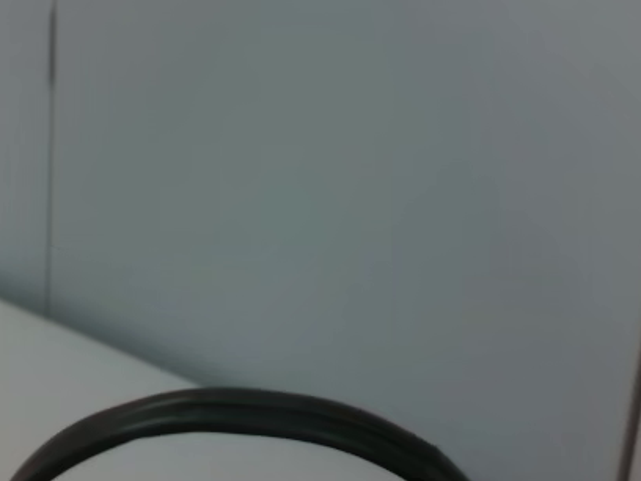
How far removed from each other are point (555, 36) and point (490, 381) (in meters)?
0.165

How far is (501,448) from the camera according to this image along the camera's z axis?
0.471 meters

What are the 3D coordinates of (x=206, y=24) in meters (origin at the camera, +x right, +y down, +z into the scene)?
(-0.064, -0.121, 0.527)

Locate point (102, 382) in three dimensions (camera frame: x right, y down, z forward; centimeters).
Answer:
(-12.9, 8.4, 56.0)

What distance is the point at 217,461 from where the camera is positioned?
1.601ft

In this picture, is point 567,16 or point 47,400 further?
point 47,400

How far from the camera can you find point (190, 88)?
543 mm

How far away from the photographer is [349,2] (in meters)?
0.470

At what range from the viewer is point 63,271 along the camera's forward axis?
25.22 inches

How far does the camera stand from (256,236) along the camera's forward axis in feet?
1.753

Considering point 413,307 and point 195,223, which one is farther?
point 195,223

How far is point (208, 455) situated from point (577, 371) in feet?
0.619

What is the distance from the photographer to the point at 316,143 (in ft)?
1.635

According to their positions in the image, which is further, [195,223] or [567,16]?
[195,223]

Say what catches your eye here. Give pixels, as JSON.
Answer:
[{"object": "handle arch", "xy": [230, 425]}]

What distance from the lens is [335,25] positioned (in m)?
0.478

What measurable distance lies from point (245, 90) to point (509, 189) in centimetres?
16.1

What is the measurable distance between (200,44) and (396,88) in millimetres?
131
